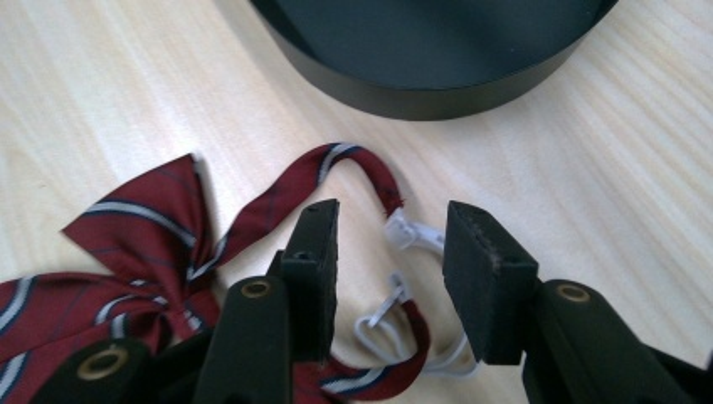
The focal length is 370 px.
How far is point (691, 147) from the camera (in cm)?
14.1
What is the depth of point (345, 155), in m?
0.149
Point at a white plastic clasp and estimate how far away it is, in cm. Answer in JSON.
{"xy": [412, 233], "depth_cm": 13.8}
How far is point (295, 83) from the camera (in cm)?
16.0
